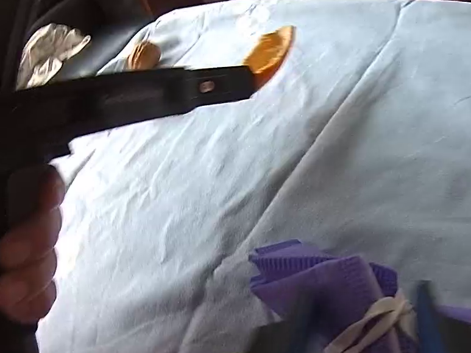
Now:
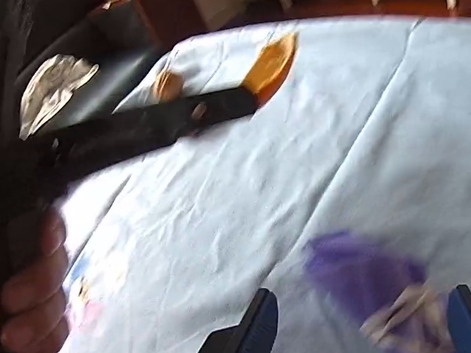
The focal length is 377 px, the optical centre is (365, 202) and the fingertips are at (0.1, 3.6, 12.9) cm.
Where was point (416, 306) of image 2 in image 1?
[391, 323]
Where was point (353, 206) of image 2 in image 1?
[314, 198]
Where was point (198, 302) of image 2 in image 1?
[140, 295]
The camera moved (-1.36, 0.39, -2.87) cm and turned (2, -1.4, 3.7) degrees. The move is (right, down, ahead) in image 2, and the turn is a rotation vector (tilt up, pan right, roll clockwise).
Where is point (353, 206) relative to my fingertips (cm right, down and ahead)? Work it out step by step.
Same point in image 1: (314, 198)
Lens distortion: small
Without the rotation = (314, 198) rotated by (-2, 1.4, -3.7) degrees = (324, 214)
Shift in x = 324 - 353 = -29 px
Pixels from centre = 324 - 365 = -41 px
Depth = (focal length * move right - pixels from centre * move ahead) / shift = (377 * (-1.36) - (-41) * (-2.87)) / (-29) = (-512.72 - 117.67) / (-29) = -630.39 / (-29) = 21.7 cm
Right of the camera = (x - centre x) * depth / focal length = (353 - 365) * 21.7 / 377 = -0.7 cm
Down from the camera = (y - centre y) * depth / focal length = (206 - 202) * 21.7 / 377 = 0.2 cm
Offset = (right, down, depth) - fingertips = (-0.7, 0.2, 21.7) - (0.1, 3.6, 12.9) = (-0.8, -3.4, 8.8) cm
Is that point where the fingertips would close? no
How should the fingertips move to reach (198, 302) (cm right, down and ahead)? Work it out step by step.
Same point in image 1: (140, 295)
Lens distortion: too large to triangulate
Depth: about 19.8 cm
Right of the camera: about -9.7 cm
Down from the camera: about 5.9 cm
Offset = (right, down, depth) - fingertips = (-9.7, 5.9, 19.8) - (0.1, 3.6, 12.9) = (-9.8, 2.3, 6.9) cm
Is that point where the fingertips would close? no
